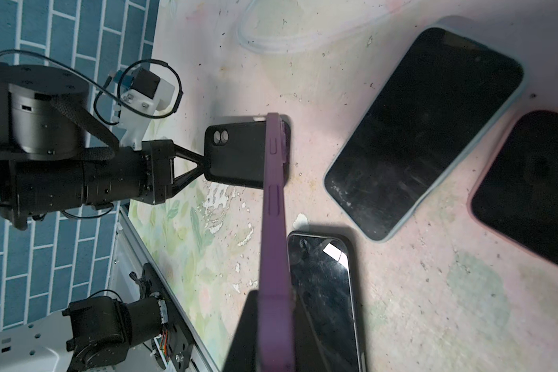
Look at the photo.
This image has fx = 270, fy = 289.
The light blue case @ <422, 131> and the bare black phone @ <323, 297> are 16cm apart.
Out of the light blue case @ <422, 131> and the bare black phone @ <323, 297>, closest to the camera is the light blue case.
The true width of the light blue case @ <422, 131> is 7cm.
